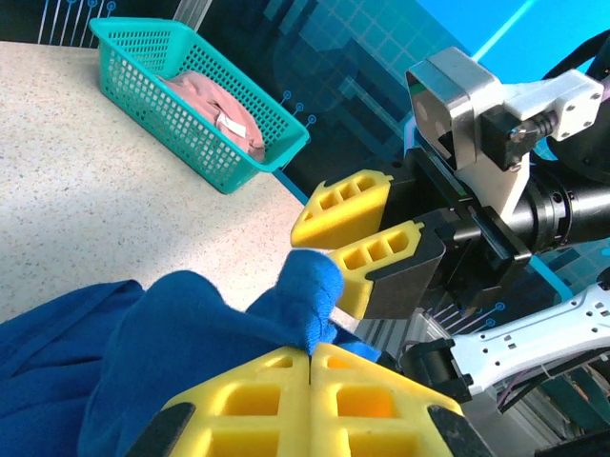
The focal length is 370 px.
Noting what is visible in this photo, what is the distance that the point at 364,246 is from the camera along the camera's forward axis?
0.18 m

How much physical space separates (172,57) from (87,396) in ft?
2.20

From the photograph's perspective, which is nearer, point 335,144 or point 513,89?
point 513,89

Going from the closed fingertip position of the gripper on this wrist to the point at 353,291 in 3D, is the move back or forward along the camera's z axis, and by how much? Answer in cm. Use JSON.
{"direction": "forward", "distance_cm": 8.4}

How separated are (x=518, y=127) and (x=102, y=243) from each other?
1.457ft

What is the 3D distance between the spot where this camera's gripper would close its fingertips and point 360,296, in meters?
0.09

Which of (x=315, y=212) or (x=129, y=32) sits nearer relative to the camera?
(x=315, y=212)

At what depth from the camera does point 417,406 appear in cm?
6.3

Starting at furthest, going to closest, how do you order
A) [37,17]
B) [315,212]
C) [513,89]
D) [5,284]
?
[37,17], [5,284], [315,212], [513,89]

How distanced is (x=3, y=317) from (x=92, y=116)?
0.35 metres

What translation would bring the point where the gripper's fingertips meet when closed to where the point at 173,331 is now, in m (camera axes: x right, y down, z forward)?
(-0.047, 0.002, 0.036)

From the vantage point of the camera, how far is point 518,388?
2.384 ft

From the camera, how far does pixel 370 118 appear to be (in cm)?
72.0

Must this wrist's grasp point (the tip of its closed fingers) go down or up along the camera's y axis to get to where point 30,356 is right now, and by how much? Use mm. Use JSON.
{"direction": "down", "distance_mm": 68}

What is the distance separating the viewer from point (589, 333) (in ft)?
1.36

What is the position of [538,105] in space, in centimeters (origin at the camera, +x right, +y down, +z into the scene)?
(9.1, -4.8, 14.3)

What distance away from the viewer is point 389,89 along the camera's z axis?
689mm

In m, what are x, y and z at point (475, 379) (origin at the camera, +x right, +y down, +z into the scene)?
(0.200, 0.178, 0.431)

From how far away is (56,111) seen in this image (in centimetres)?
52.8

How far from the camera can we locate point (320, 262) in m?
0.10

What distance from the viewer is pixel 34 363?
11.37 inches

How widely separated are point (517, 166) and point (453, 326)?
0.70 m

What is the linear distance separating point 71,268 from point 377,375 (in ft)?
1.38

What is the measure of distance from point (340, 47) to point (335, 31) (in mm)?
28

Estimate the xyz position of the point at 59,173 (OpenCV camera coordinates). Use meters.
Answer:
(-0.310, -0.069, 0.465)

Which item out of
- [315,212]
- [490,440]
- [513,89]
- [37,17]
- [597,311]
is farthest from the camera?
[490,440]

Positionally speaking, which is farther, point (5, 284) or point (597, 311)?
point (597, 311)
